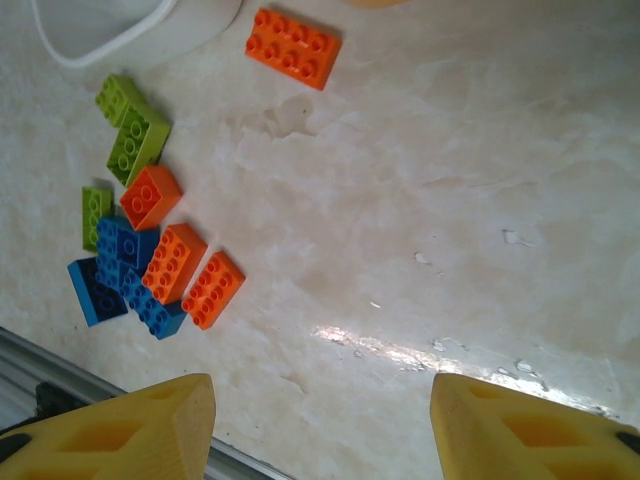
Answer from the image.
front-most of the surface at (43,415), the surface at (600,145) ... the surface at (600,145)
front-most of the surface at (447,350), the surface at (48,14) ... the surface at (447,350)
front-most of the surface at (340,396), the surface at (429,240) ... the surface at (429,240)
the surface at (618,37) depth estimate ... 178 millimeters
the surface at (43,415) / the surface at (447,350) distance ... 514 millimeters
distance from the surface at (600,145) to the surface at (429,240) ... 95 millimeters
